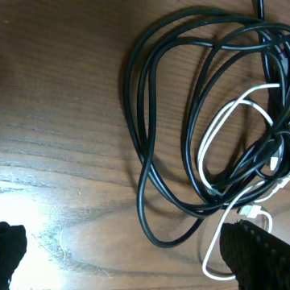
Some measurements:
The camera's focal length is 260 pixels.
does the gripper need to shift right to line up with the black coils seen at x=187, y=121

yes

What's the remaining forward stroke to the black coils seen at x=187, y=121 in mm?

roughly 124 mm

